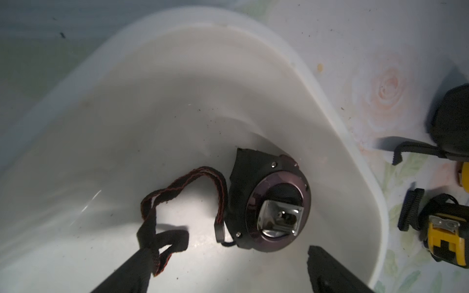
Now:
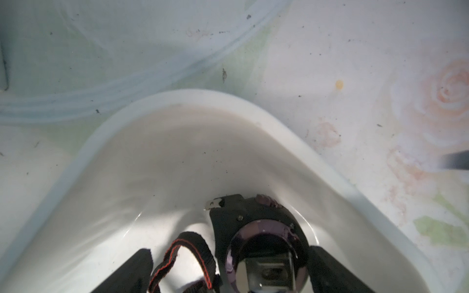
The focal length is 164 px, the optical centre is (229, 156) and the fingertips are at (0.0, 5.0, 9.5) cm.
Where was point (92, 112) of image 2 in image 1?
[55, 35]
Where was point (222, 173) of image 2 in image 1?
[214, 134]
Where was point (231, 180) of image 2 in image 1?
[224, 141]
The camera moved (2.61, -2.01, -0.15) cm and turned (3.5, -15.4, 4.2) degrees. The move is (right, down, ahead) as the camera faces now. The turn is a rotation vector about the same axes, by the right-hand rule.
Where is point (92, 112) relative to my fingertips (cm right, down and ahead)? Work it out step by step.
In image 1: (55, 35)
Lens distortion: small
Without the rotation = (55, 35) rotated by (-3.5, 15.4, -4.2) degrees = (128, 80)
Parallax in x = 128 - 92 = 36 px
Pixels from centre = 128 - 229 = -101 px
Depth = (focal length · move right - pixels from centre · move ahead) / parallax = (164 · 2.61 - (-101) · (-0.15)) / 36 = (428.04 - 15.15) / 36 = 412.89 / 36 = 11.5 cm
Right of the camera = (x - centre x) · depth / focal length = (92 - 229) · 11.5 / 164 = -9.6 cm
Down from the camera = (y - centre y) · depth / focal length = (112 - 156) · 11.5 / 164 = -3.1 cm
From the fingertips = (right, down, depth) - fingertips = (-9.6, -3.1, 11.5) - (0.0, 5.0, 9.5) = (-9.6, -8.1, 2.0) cm
Is that point where the fingertips would close? no
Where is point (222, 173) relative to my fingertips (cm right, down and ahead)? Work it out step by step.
In image 1: (214, 134)
Lens distortion: small
Without the rotation = (214, 134) rotated by (-3.5, 15.4, -4.2) degrees = (257, 144)
Parallax in x = 257 - 222 = 35 px
Pixels from centre = 257 - 229 = 28 px
Depth = (focal length · move right - pixels from centre · move ahead) / parallax = (164 · 2.61 - 28 · (-0.15)) / 35 = (428.04 - (-4.2)) / 35 = 432.24 / 35 = 12.3 cm
Right of the camera = (x - centre x) · depth / focal length = (222 - 229) · 12.3 / 164 = -0.5 cm
Down from the camera = (y - centre y) · depth / focal length = (173 - 156) · 12.3 / 164 = 1.3 cm
From the fingertips = (right, down, depth) - fingertips = (-0.5, 1.3, 12.3) - (0.0, 5.0, 9.5) = (-0.5, -3.7, 2.8) cm
Is that point where the fingertips would close? no
